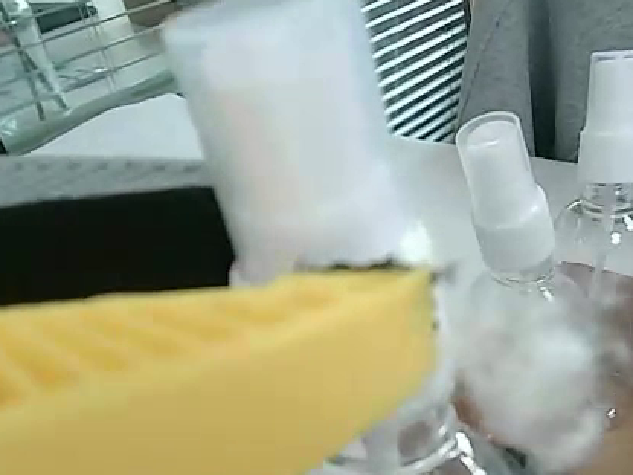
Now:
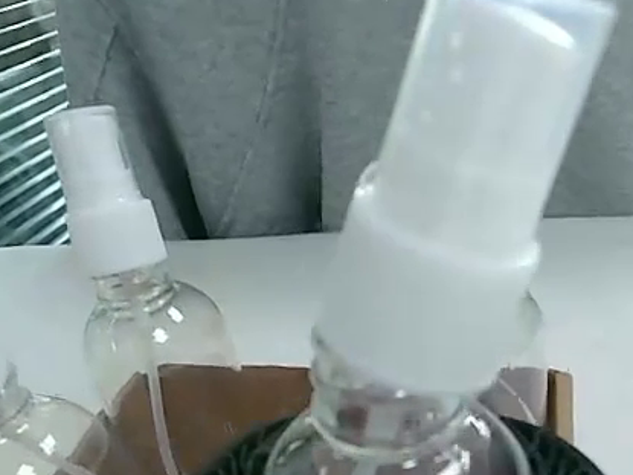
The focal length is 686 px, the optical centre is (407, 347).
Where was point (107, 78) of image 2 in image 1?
[514, 2]
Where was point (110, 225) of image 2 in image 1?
[600, 159]
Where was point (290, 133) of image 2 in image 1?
out of view
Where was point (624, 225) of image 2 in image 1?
out of view
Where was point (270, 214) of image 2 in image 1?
hidden
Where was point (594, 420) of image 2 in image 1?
out of view
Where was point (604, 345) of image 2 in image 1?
out of view
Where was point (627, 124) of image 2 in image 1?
out of view
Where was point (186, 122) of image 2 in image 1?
[578, 54]
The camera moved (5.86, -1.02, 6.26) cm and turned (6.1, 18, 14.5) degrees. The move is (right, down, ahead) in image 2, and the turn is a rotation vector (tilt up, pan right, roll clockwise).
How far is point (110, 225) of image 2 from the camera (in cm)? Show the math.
Same point in image 1: (600, 159)
Lens distortion: small
With the camera's turn undone = (600, 159) rotated by (-6.1, -18, -14.5) degrees = (339, 226)
Shift in x = 339 - 110 = 229 px
Pixels from centre = 339 - 407 = -68 px
Depth = (focal length × move right - pixels from centre × move ahead) / shift = (686 × 5.86 - (-68) × 6.26) / 229 = (4019.96 - (-425.68)) / 229 = 4445.64 / 229 = 19.4 cm
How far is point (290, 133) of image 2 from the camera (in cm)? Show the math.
Same point in image 1: out of view, so can't triangulate
Estimated depth ≈ 43.8 cm
